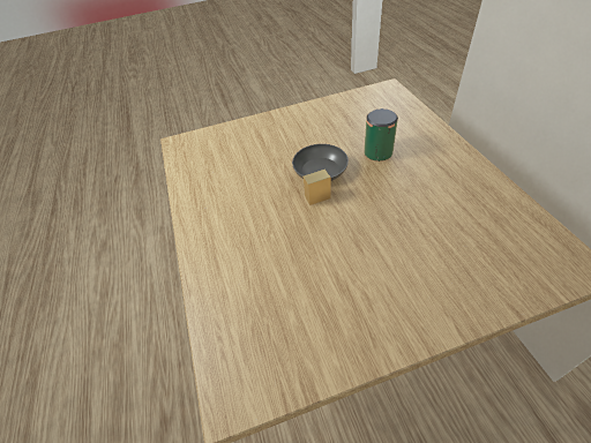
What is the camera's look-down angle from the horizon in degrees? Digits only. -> 48
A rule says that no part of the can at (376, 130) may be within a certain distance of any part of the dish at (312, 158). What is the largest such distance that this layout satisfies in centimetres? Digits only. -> 5.6
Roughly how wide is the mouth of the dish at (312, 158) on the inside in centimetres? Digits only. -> 13.3
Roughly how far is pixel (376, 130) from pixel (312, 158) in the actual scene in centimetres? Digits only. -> 18.1
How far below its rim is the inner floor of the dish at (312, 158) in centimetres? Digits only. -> 2.9
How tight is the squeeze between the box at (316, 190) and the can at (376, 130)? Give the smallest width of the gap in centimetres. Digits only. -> 15.7
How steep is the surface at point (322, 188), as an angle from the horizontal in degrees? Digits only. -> 90
